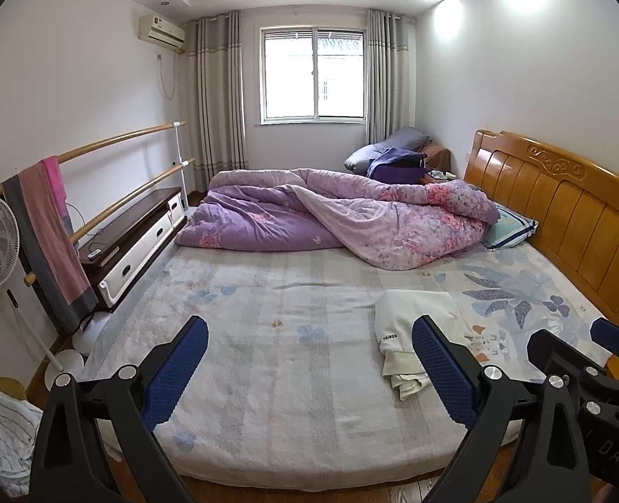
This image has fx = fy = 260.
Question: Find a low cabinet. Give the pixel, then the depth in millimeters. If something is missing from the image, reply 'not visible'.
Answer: (135, 243), 1623 millimeters

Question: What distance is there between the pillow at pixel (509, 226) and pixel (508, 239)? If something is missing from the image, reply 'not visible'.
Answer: 93 millimeters

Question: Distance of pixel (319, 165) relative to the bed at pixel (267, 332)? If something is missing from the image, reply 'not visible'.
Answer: 2903 millimeters

